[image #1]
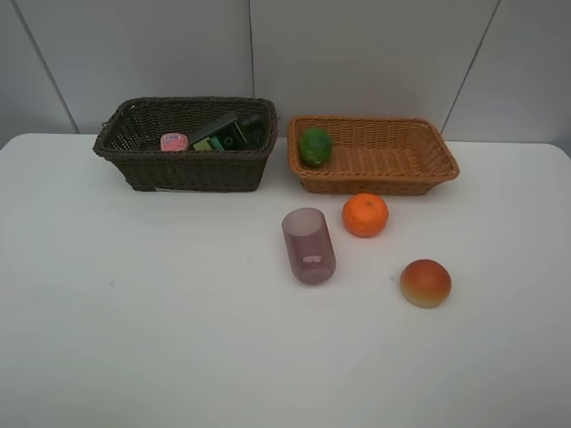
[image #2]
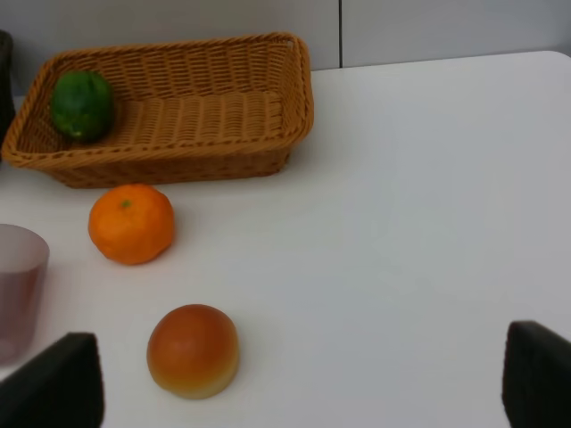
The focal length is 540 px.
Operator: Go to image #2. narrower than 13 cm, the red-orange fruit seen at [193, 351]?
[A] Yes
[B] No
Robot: [A]
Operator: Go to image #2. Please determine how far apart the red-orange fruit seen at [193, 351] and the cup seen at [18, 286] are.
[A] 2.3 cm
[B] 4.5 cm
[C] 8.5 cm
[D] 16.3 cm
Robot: [D]
